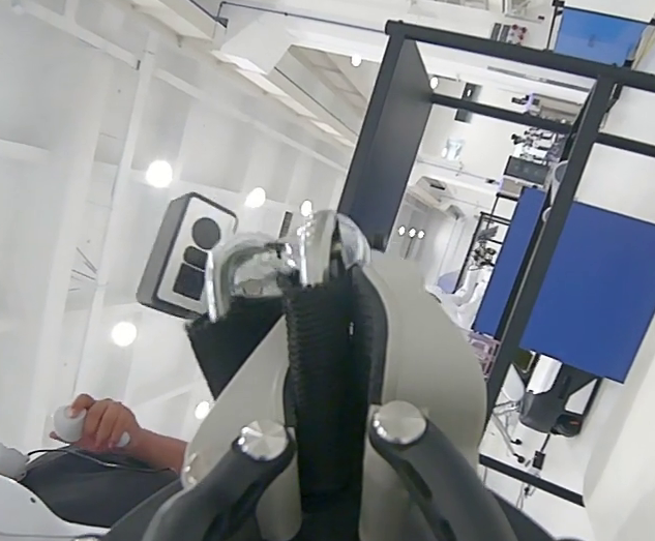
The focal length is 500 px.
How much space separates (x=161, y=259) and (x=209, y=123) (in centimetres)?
478.5

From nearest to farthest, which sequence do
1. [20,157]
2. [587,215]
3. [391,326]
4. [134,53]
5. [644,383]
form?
[391,326], [644,383], [587,215], [20,157], [134,53]

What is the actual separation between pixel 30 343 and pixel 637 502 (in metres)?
4.239

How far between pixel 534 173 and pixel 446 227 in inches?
37.82

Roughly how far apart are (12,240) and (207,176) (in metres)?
1.832

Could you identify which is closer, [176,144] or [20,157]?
[20,157]

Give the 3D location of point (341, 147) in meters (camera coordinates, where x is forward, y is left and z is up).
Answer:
(6.301, -0.212, 1.562)

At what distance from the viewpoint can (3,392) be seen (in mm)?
3695

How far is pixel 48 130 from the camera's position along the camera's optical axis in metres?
3.586

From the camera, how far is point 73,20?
355.4 centimetres

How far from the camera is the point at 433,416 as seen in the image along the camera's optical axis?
9.2 centimetres

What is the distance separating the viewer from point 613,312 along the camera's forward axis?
4.618 feet

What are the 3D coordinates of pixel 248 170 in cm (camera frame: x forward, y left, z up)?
(538.0, 80.4, 107.8)

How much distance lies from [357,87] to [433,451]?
5.981 m

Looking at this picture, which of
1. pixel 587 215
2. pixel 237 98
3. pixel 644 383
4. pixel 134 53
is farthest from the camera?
pixel 237 98

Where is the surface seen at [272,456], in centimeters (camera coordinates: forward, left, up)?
(8.0, 0.9, -3.0)

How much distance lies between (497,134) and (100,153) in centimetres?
353.4

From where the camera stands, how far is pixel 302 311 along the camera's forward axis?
9.7cm

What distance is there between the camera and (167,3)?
12.327ft

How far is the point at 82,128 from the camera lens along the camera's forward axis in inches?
148.48

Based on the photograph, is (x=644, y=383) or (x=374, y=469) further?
(x=644, y=383)

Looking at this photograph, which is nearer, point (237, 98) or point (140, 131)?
point (140, 131)

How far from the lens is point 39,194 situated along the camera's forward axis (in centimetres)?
363.2
